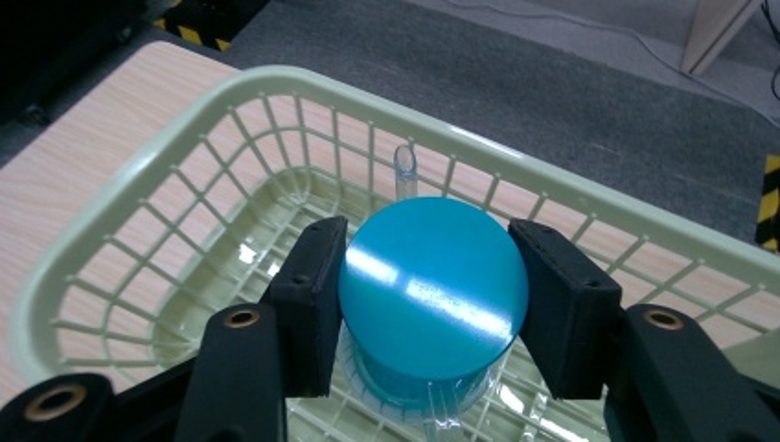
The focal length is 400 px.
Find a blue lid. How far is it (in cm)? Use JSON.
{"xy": [435, 280], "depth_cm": 7.9}
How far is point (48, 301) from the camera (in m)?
0.206
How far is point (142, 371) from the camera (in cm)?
32.3
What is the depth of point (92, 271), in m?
0.363
